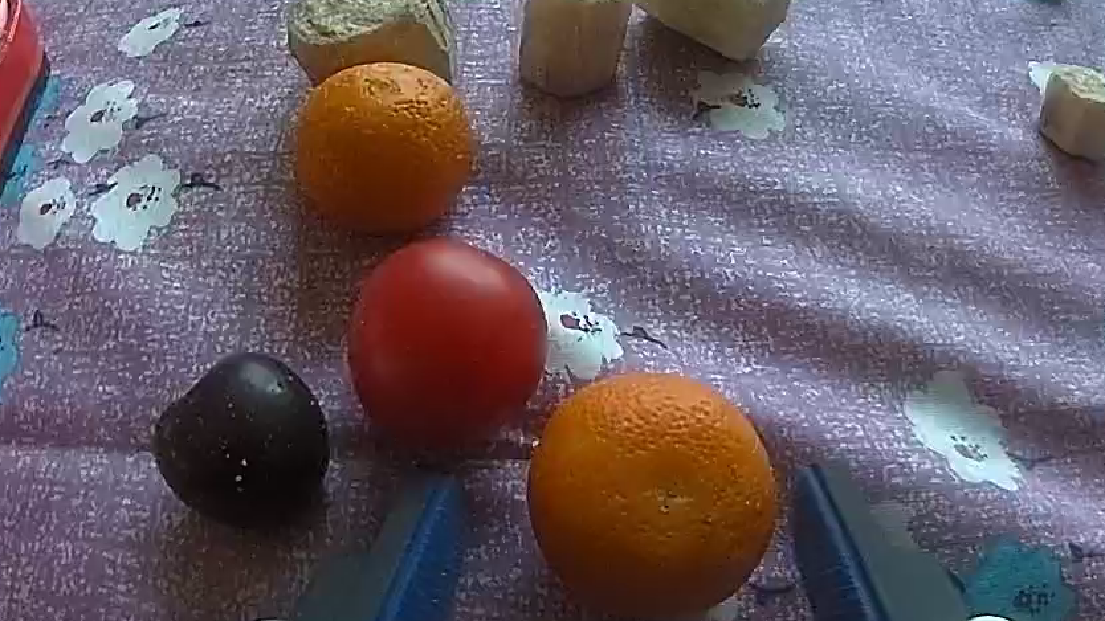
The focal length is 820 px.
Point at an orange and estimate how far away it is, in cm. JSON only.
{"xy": [649, 476], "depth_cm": 10.5}
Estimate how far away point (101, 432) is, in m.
0.128
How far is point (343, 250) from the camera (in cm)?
15.5
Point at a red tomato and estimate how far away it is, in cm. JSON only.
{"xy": [451, 338], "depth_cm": 12.1}
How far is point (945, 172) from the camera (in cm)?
18.5
